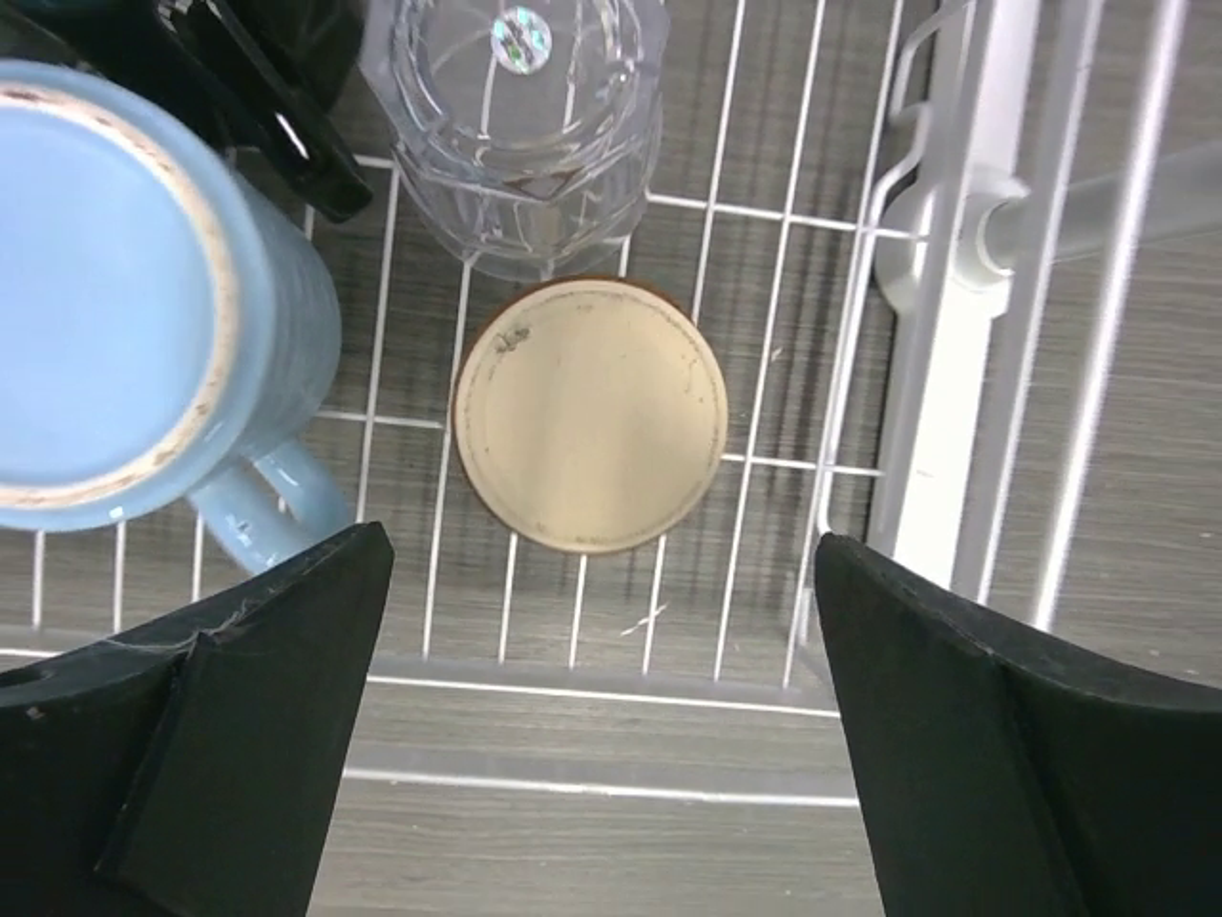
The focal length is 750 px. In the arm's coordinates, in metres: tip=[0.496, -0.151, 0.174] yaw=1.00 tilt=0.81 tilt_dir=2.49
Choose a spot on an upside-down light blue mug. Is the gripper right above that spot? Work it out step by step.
Upside-down light blue mug: at (115, 287)
Spot straight below the gripper: (590, 524)
Gap right in the image ≈ -0.105 m
Gap up in the image ≈ 0.053 m
Image right, in the arm's axes = (cos(yaw), sin(yaw)) = (cos(1.00), sin(1.00)) = (0.540, 0.841)
Image up, in the arm's axes = (-sin(yaw), cos(yaw)) = (-0.841, 0.540)
Move = gap right · image right + gap up · image up = -0.105 · (0.540, 0.841) + 0.053 · (-0.841, 0.540) = (-0.101, -0.060) m
Goal = tip + move = (0.496, -0.151) + (-0.101, -0.060) = (0.395, -0.211) m
Distance to move = √((-0.101)² + (-0.060)²) = 0.117 m
Lined up (within 0.02 m)? 0.117 ≥ 0.02, so no
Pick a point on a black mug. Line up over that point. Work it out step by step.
Black mug: at (249, 77)
Spot straight below the gripper: (590, 524)
Gap right in the image ≈ -0.081 m
Gap up in the image ≈ 0.105 m
Image right, in the arm's axes = (cos(yaw), sin(yaw)) = (cos(1.00), sin(1.00)) = (0.540, 0.841)
Image up, in the arm's axes = (-sin(yaw), cos(yaw)) = (-0.841, 0.540)
Move = gap right · image right + gap up · image up = -0.081 · (0.540, 0.841) + 0.105 · (-0.841, 0.540) = (-0.132, -0.011) m
Goal = tip + move = (0.496, -0.151) + (-0.132, -0.011) = (0.364, -0.162) m
Distance to move = √((-0.132)² + (-0.011)²) = 0.132 m
Lined up to begin with (within 0.02 m)? 0.132 ≥ 0.02, so no
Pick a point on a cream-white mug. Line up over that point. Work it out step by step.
Cream-white mug: at (589, 415)
Spot straight below the gripper: (590, 524)
Gap right in the image ≈ -0.001 m
Gap up in the image ≈ 0.026 m
Image right, in the arm's axes = (cos(yaw), sin(yaw)) = (cos(1.00), sin(1.00)) = (0.540, 0.841)
Image up, in the arm's axes = (-sin(yaw), cos(yaw)) = (-0.841, 0.540)
Move = gap right · image right + gap up · image up = -0.001 · (0.540, 0.841) + 0.026 · (-0.841, 0.540) = (-0.022, 0.013) m
Goal = tip + move = (0.496, -0.151) + (-0.022, 0.013) = (0.474, -0.138) m
Distance to move = √((-0.022)² + 0.013²) = 0.026 m
Lined up to begin with (within 0.02 m)? 0.026 ≥ 0.02, so no
